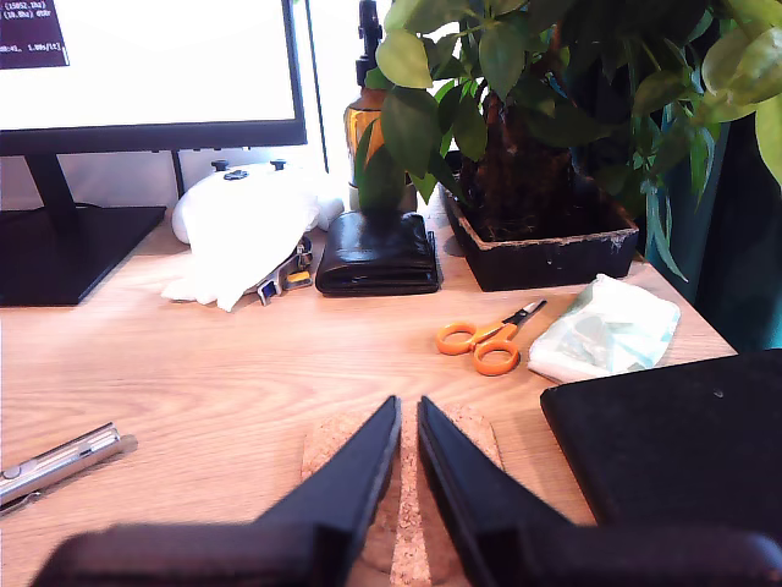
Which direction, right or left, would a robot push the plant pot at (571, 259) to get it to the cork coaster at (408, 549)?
Left.
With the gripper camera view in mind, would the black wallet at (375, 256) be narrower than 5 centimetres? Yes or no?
No.
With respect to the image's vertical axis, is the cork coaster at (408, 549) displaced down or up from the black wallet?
Down.
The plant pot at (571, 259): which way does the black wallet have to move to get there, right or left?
Right.
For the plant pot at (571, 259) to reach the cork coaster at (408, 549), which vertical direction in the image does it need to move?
Down.
